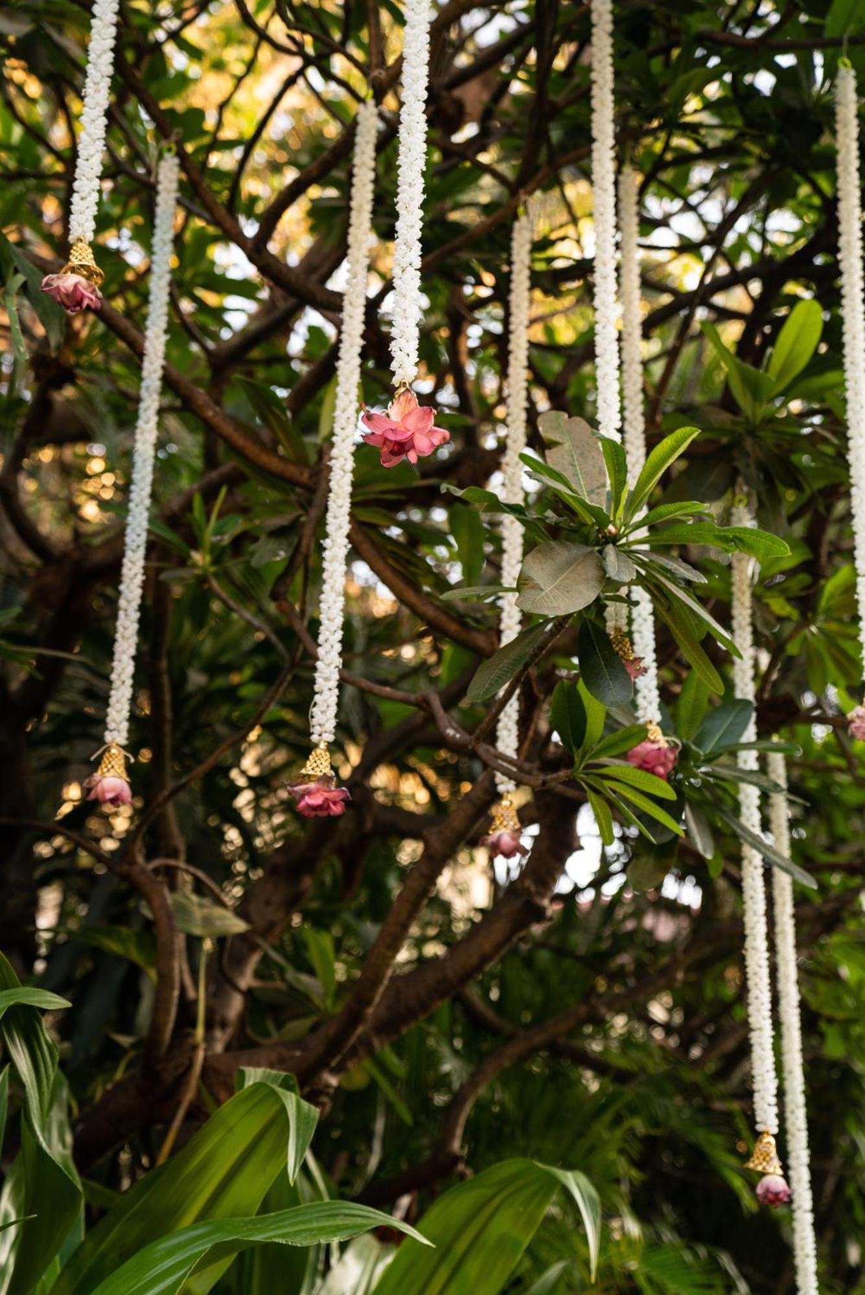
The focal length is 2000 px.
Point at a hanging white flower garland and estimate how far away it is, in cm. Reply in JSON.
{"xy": [342, 472], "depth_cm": 213.5}
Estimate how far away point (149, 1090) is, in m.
2.696
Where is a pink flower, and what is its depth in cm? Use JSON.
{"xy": [404, 430], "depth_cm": 179.9}
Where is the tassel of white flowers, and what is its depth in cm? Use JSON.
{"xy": [753, 856], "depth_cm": 236.5}
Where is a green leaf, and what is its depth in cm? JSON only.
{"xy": [575, 454], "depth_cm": 206.9}
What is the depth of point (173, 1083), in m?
2.692
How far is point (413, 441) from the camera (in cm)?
180.8
